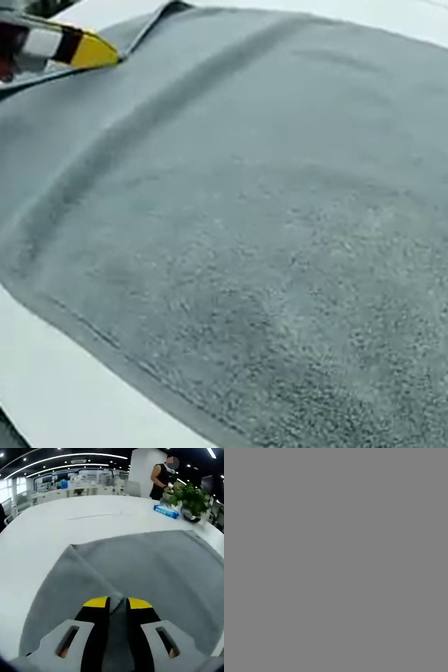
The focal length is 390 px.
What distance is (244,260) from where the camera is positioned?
161mm

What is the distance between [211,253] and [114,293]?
0.155 ft

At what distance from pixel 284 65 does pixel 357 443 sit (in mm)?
259

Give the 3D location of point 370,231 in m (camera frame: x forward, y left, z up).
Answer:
(0.158, -0.063, -0.003)

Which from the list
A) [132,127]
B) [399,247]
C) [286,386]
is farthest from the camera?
[132,127]

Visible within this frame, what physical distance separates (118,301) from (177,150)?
0.10m

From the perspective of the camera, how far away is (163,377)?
0.14 metres

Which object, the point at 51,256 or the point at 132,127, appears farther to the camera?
the point at 132,127

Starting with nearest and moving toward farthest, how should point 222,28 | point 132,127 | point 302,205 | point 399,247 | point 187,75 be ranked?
point 399,247
point 302,205
point 132,127
point 187,75
point 222,28

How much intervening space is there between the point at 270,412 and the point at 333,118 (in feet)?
0.56

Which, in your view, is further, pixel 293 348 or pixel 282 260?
pixel 282 260

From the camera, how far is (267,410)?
0.389 ft

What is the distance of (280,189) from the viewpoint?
0.606 feet

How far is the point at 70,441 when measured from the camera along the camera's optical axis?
12.8cm

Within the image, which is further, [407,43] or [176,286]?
[407,43]

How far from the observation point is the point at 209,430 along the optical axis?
0.12 m

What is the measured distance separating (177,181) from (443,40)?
285mm

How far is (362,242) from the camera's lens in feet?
0.51

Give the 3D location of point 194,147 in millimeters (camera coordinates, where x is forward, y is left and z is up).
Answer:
(222, 19, 44)

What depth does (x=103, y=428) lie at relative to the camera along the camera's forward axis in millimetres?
128

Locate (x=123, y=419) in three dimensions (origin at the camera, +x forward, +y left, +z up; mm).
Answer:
(129, 43, -68)

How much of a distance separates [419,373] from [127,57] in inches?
14.55

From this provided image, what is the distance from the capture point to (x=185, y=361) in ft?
0.45
